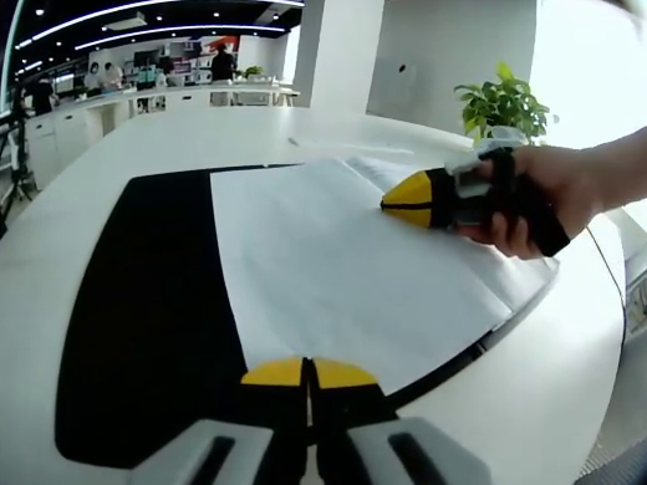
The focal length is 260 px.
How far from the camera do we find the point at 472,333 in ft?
0.471

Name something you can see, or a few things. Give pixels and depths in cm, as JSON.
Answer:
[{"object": "blank page", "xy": [327, 263], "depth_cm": 18.6}]

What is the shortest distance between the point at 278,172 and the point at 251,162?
0.063 meters

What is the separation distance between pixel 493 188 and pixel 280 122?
0.570 m

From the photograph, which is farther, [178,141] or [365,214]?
[178,141]

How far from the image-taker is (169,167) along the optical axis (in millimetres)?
306

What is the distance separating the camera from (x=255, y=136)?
0.475m

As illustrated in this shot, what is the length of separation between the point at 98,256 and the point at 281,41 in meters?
7.390

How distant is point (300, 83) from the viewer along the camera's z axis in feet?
8.599

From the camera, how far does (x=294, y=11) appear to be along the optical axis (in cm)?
442.0

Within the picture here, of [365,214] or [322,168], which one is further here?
[322,168]

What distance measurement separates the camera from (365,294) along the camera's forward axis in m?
0.165

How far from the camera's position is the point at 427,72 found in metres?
2.497

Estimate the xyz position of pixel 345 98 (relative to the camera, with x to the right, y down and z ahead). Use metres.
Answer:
(0.271, -1.641, 2.682)

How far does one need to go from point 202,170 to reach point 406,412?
1.080ft

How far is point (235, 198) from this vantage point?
250 millimetres

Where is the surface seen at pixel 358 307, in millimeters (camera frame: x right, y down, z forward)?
(22, 40, 155)
